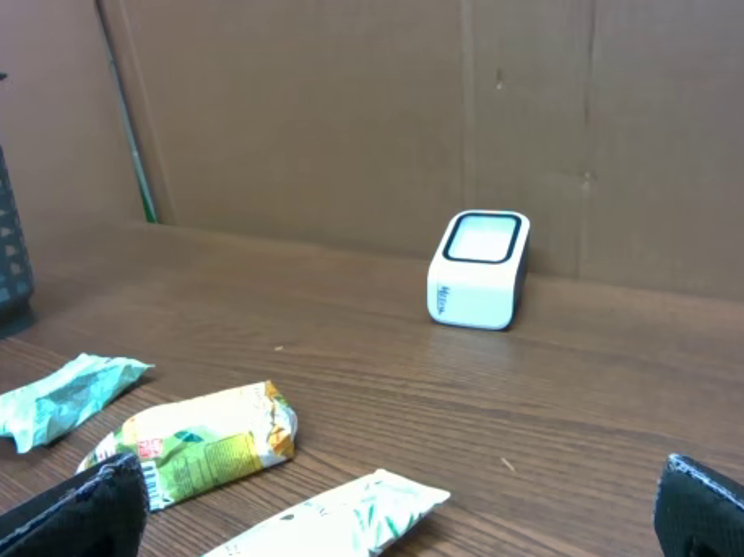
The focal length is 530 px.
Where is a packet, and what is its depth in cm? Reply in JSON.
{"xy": [213, 437], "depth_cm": 34.8}
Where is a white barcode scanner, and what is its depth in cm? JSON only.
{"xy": [476, 273], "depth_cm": 52.0}
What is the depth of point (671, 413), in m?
0.396
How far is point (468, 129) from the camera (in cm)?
63.7
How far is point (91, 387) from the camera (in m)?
0.452
